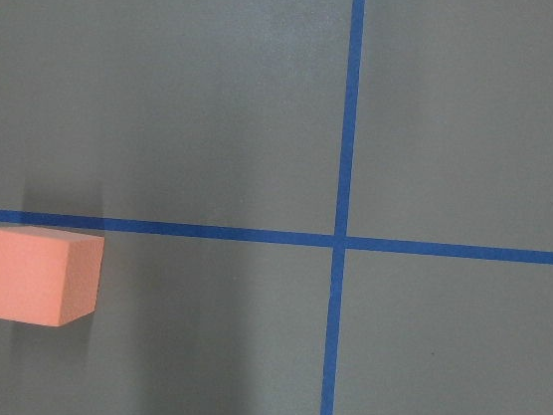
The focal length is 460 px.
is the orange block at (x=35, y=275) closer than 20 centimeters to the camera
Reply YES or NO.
NO

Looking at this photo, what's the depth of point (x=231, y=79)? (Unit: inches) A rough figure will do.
About 15 inches

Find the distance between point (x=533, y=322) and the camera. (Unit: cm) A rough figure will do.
About 37 centimeters

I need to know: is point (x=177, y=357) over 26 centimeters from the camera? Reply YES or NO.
YES

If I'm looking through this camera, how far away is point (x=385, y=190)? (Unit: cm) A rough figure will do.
About 37 centimeters

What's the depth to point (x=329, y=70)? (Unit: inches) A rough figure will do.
About 15 inches

